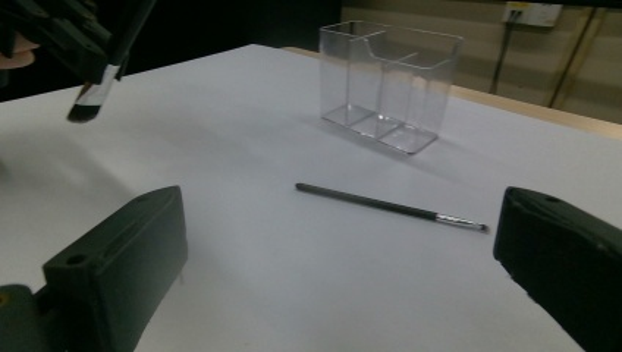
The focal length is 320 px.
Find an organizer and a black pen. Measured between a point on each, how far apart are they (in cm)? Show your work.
Organizer: pixel (388, 62), depth ≈ 28.3 cm
Black pen: pixel (424, 214), depth ≈ 23.9 cm
Difference across the image ≈ 13.1 cm
Depth difference = 28.3 − 23.9 = 4.4 cm
Total distance = √(difference across the image² + depth difference²) = √(13.1² + 4.4²) = 13.8 cm
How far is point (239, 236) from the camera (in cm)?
22.9
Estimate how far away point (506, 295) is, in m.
0.186
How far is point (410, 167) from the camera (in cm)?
29.4
